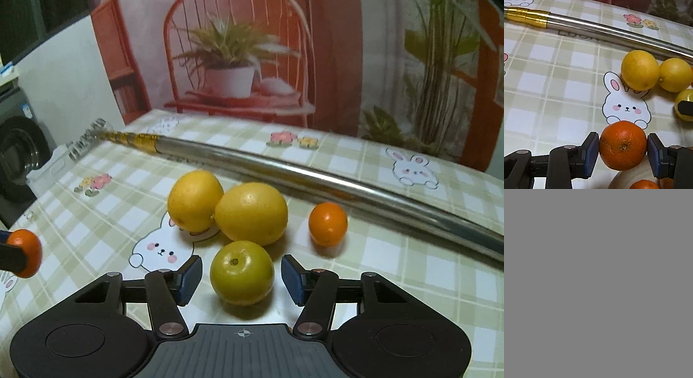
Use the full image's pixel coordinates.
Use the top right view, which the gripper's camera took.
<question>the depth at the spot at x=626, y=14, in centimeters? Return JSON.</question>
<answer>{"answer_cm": 44.1}</answer>
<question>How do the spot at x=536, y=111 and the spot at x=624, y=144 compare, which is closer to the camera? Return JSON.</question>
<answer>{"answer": "spot at x=624, y=144"}</answer>
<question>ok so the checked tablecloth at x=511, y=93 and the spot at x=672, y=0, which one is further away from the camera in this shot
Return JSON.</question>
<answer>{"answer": "spot at x=672, y=0"}</answer>
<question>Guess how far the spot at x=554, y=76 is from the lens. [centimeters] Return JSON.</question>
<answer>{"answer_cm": 29.1}</answer>
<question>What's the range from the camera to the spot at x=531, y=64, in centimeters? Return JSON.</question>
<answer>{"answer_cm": 29.4}</answer>
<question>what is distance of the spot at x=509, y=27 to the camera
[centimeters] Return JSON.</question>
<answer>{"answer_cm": 32.9}</answer>
